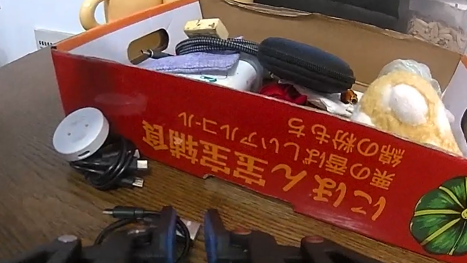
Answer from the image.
Rotating the picture 90 degrees counterclockwise, which would sit farther left, the round white puck or the dark pouch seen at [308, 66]?
the dark pouch
In image terms, which way, right or left, should the gripper shift to go from the round white puck over to the yellow plush toy?
right
If you stuck a marker halfway between the yellow plush toy and the dark pouch, which side of the marker would the yellow plush toy be on, left or right?
right
Which way would you flick the round white puck, left or right from the camera's view, to shrink its gap to the dark pouch?
right
